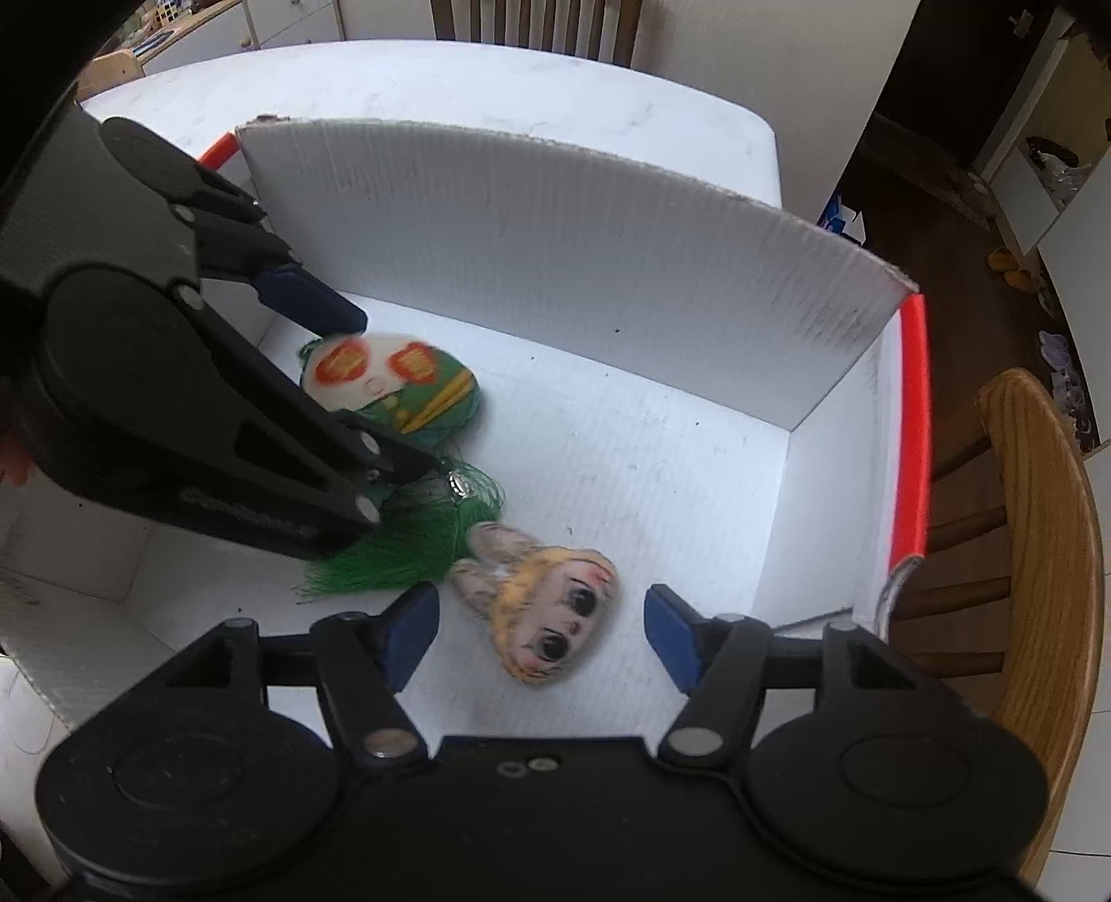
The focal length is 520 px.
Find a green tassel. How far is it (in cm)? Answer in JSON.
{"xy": [430, 515], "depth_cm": 19.8}
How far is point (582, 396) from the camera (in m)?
0.231
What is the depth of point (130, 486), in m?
0.068
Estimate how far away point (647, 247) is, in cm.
16.7
